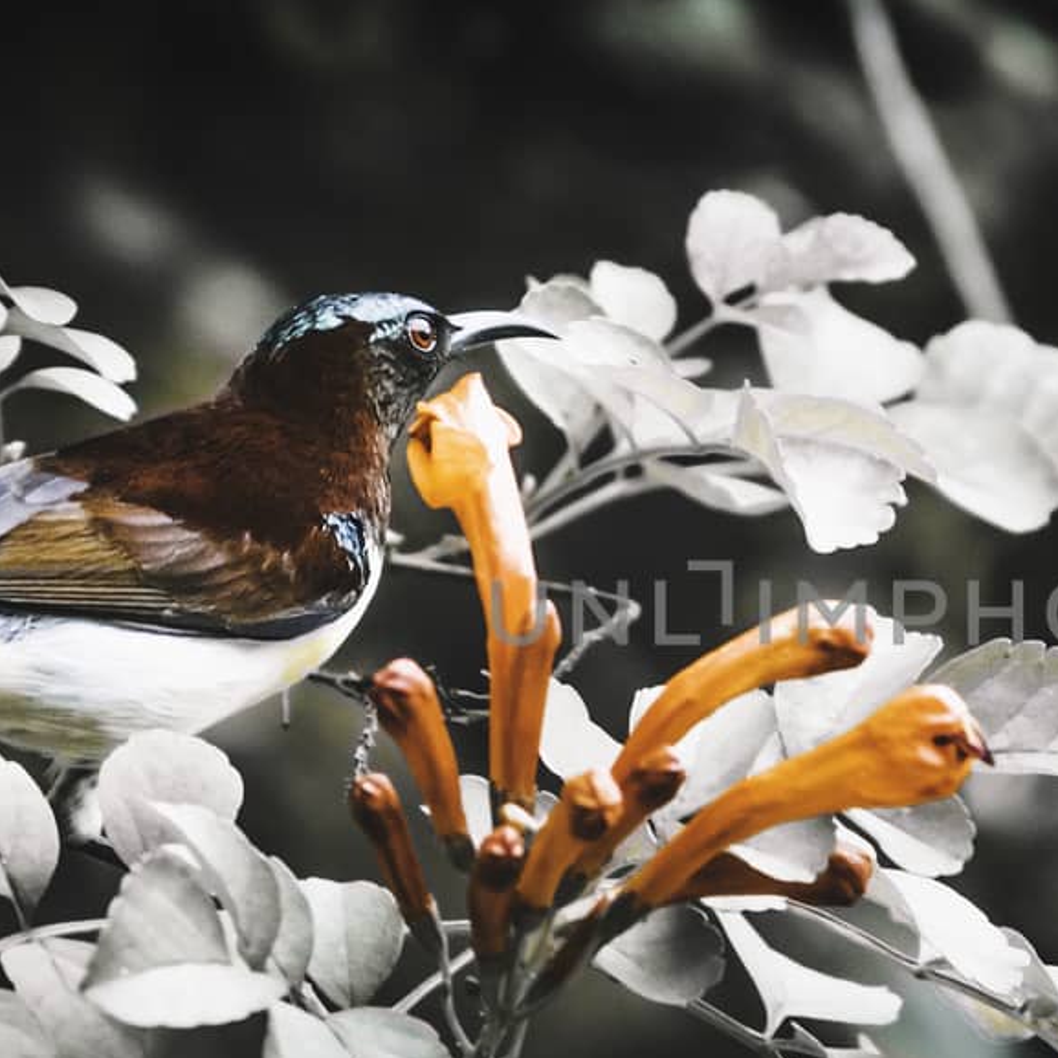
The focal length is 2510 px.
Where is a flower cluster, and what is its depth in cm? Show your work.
Pixel: (620, 798)
Endpoints: (385, 670), (871, 862)
Size in the image = sqrt((871 - 385)^2 + (862 - 670)^2) = 523 px
Real size: about 5.3 cm
Distance from the camera = focal length * real size / size in the image = 2510 * 5.3 / 523 = 25.4 cm
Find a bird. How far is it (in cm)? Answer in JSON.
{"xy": [129, 549], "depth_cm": 26.2}
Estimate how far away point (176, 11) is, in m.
0.386
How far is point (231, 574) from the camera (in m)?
0.267
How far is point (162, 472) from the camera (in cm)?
27.0
